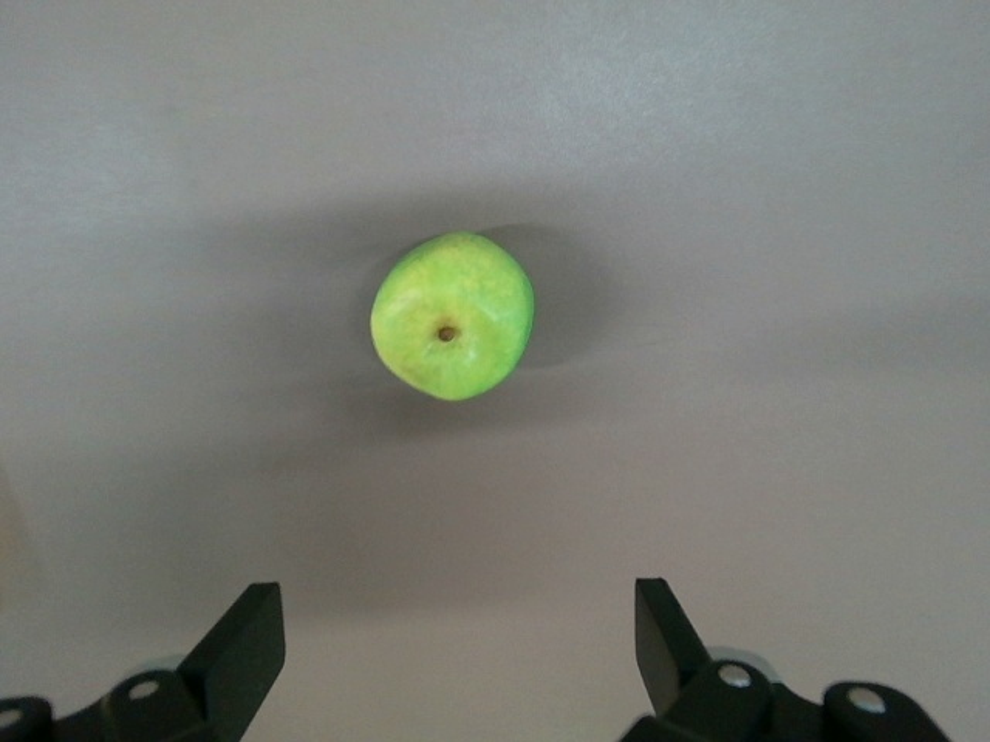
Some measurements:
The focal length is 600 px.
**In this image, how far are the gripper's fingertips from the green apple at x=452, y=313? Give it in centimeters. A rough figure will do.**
about 14 cm

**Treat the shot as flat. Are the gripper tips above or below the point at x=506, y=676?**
above

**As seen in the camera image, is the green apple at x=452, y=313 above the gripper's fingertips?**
yes

